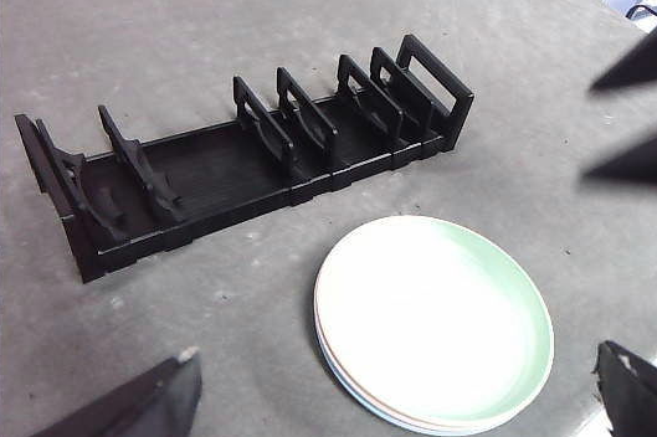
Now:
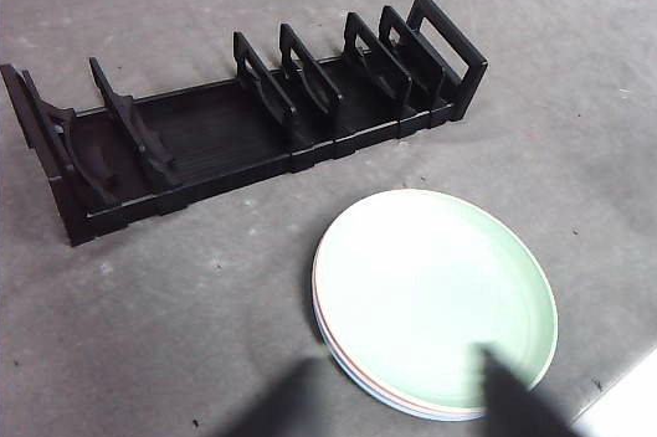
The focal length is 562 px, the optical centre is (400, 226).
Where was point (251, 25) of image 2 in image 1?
[250, 71]
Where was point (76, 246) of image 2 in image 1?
[87, 282]
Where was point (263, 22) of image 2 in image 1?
[261, 68]
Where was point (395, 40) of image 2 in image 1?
[386, 78]
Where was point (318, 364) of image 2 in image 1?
[323, 386]
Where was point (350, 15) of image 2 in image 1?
[342, 57]
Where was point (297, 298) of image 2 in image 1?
[300, 324]
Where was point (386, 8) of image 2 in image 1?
[376, 49]
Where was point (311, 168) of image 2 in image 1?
[309, 200]
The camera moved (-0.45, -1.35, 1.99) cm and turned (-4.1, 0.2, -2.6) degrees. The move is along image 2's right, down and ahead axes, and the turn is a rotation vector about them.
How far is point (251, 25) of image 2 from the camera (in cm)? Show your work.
Same point in image 1: (250, 71)
Lens distortion: small
Without the rotation = (250, 71) rotated by (4.1, -0.2, 2.6) degrees = (253, 20)
Shift in y = 20 - 25 = -5 px, too small to triangulate
Depth ≈ 62.8 cm
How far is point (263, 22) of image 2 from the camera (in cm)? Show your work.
Same point in image 1: (261, 68)
Lens distortion: small
Without the rotation = (261, 68) rotated by (4.1, -0.2, 2.6) degrees = (264, 17)
Shift in y = 17 - 22 = -5 px, too small to triangulate
Depth ≈ 63.6 cm
